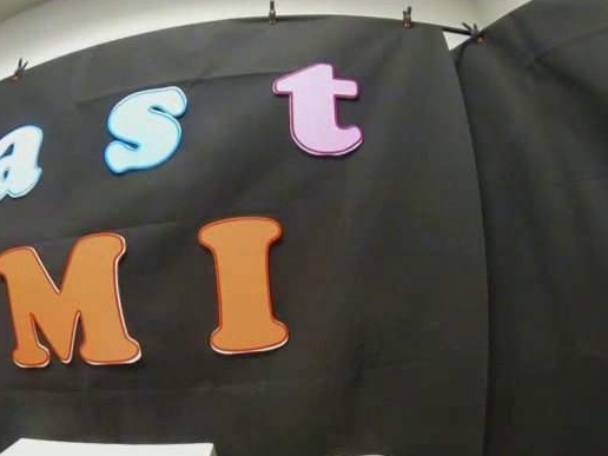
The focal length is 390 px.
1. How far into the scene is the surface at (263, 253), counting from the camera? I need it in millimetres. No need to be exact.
782 millimetres.
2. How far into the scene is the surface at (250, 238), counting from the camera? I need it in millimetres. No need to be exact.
782 millimetres.
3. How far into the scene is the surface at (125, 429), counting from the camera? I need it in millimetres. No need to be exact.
669 millimetres.
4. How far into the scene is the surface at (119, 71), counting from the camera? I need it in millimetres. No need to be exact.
796 millimetres.
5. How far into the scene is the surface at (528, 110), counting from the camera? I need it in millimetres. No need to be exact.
760 millimetres.
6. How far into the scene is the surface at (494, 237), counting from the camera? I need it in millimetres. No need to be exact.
851 millimetres.
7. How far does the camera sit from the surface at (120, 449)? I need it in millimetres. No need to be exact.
476 millimetres.
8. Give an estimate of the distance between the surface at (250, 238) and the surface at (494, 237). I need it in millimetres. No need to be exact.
585 millimetres.
